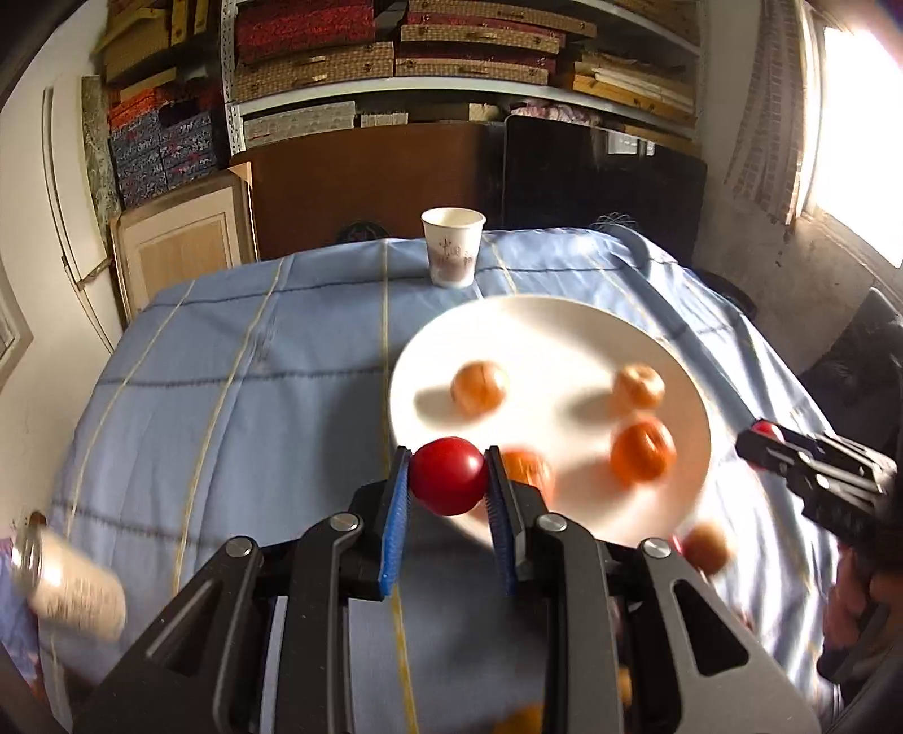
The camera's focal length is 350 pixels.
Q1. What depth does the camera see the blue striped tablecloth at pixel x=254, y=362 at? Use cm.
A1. 30.8 cm.

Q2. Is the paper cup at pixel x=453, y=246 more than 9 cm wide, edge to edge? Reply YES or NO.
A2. NO.

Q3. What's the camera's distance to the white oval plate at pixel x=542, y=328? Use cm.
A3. 32.8 cm.

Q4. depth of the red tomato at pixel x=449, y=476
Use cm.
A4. 10.6 cm.

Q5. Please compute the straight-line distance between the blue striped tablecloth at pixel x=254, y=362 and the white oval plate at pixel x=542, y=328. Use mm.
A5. 287 mm.

